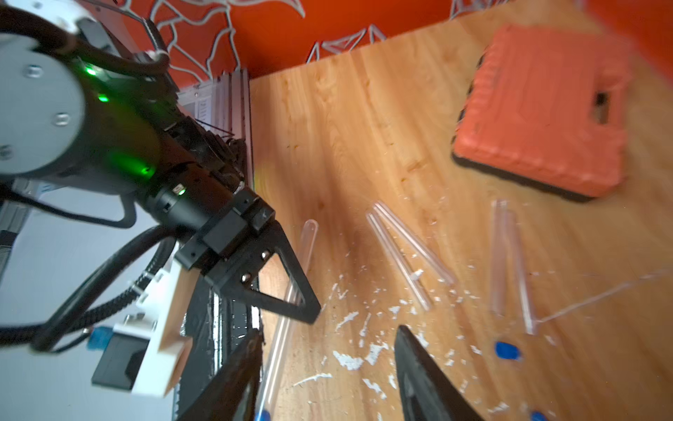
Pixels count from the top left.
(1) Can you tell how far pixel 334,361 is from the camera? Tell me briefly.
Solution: The distance from the camera to pixel 334,361 is 30.5cm.
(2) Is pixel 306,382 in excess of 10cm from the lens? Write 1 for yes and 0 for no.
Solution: 1
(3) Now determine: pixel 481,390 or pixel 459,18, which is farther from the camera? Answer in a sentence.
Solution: Out of pixel 481,390 and pixel 459,18, the one further from the camera is pixel 459,18.
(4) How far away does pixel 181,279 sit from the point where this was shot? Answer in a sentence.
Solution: From where the picture was taken, pixel 181,279 is about 16.5cm away.
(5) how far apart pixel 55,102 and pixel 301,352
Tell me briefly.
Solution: distance from pixel 55,102 to pixel 301,352 is roughly 32.0cm
